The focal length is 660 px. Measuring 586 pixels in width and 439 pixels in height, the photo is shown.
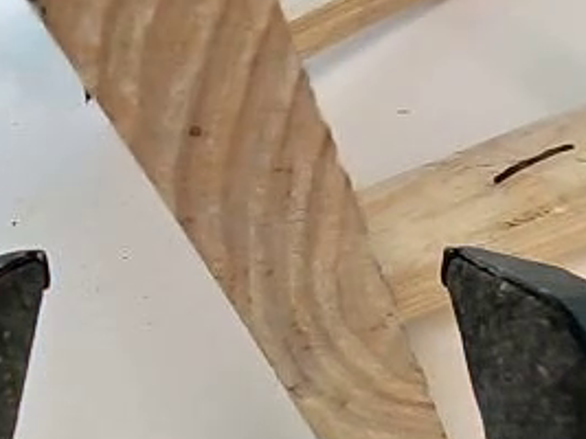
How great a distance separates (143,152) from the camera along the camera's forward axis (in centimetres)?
8.8

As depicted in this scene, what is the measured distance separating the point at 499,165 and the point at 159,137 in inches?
5.55

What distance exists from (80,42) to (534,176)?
0.503 feet

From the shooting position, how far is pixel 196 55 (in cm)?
8.6

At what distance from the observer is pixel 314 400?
123 millimetres

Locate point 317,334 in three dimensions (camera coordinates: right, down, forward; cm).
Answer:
(0.4, 2.0, 11.8)

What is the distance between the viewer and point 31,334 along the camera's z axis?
92 mm

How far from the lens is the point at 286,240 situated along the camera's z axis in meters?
0.11

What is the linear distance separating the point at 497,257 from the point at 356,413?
0.05 meters

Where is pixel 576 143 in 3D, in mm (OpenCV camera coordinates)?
(82, -22, 203)

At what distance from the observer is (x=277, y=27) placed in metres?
0.09

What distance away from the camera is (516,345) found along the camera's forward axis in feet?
0.27

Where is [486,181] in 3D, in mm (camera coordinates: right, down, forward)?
(56, -11, 201)

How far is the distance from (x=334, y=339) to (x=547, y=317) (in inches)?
2.02

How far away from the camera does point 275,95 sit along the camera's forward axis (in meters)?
0.09

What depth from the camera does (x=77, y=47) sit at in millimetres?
77
